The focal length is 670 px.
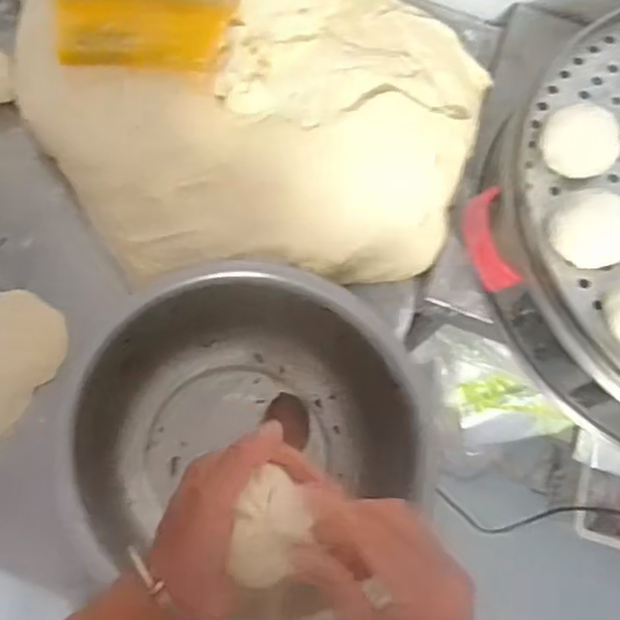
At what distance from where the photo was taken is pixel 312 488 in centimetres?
38.5

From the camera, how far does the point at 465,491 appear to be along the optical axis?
1.418 meters

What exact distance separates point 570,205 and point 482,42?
32.4cm

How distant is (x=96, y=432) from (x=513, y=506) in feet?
3.536

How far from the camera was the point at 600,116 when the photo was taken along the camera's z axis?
663 millimetres

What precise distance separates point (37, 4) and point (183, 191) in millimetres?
269

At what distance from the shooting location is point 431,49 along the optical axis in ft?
2.468

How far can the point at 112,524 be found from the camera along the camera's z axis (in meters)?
0.584

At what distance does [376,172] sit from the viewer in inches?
26.93

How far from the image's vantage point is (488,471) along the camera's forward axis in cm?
140.4

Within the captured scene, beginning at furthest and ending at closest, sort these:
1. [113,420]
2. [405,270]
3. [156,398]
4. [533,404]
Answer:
[533,404]
[405,270]
[156,398]
[113,420]

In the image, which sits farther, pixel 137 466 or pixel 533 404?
pixel 533 404

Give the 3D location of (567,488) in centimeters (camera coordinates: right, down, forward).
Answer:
(48.8, 34.6, 134.3)

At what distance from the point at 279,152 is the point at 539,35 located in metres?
0.338

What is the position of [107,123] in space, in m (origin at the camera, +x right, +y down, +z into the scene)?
(-0.204, -0.186, 0.658)

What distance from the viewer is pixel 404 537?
1.222ft

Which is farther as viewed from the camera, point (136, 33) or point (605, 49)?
point (605, 49)

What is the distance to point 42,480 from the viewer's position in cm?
64.8

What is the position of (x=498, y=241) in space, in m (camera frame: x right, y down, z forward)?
(0.173, -0.063, 0.655)

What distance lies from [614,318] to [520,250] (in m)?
0.098

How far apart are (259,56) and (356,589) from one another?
1.664 feet

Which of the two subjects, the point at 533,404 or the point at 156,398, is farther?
the point at 533,404

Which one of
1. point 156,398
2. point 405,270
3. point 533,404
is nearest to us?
point 156,398
